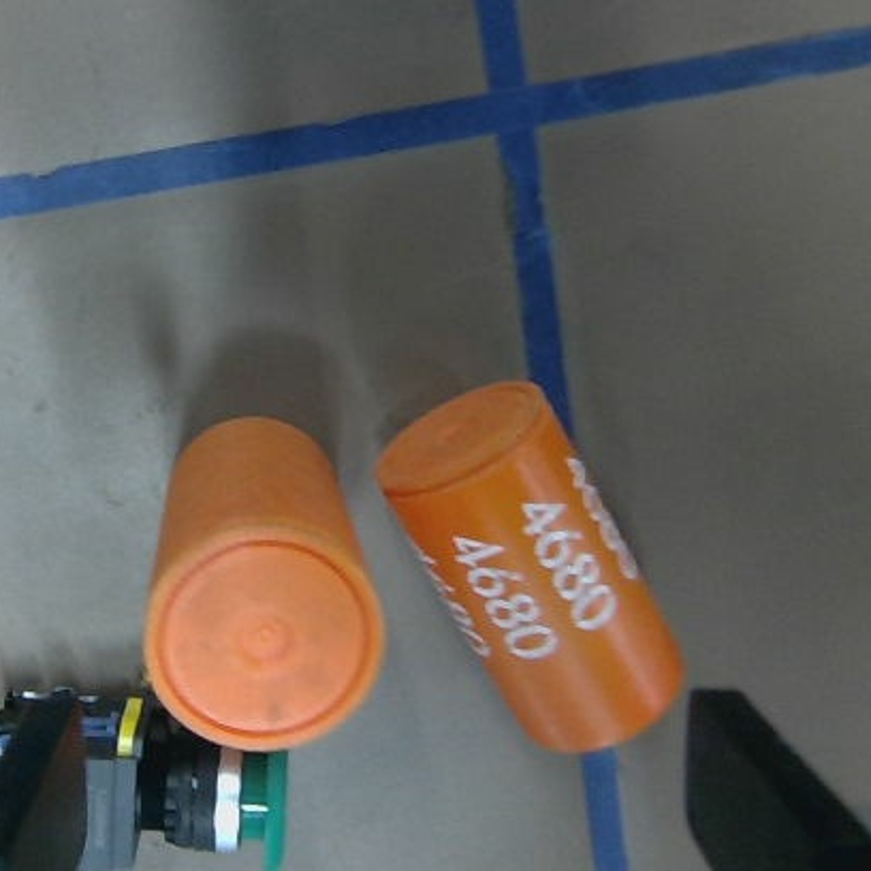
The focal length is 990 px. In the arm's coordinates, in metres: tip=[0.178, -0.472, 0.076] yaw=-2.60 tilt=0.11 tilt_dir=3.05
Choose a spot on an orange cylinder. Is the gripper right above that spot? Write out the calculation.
Orange cylinder: pixel (530, 562)
Spot straight below the gripper: (354, 643)
Offset right in the picture ~ 0.044 m
Offset up in the picture ~ 0.000 m
Picture right, in the arm's axes = (cos(yaw), sin(yaw)) = (cos(-2.60), sin(-2.60)) = (-0.857, -0.516)
Picture up, in the arm's axes = (-sin(yaw), cos(yaw)) = (0.516, -0.857)
Move = offset right * picture right + offset up * picture up = 0.044 * (-0.857, -0.516) + 0.000 * (0.516, -0.857) = (-0.038, -0.023) m
Target = tip + move = (0.178, -0.472) + (-0.038, -0.023) = (0.140, -0.495) m
Distance to move = sqrt((-0.038)**2 + (-0.023)**2) = 0.044 m
Lined up (within 0.02 m)? 0.044 >= 0.02, so no
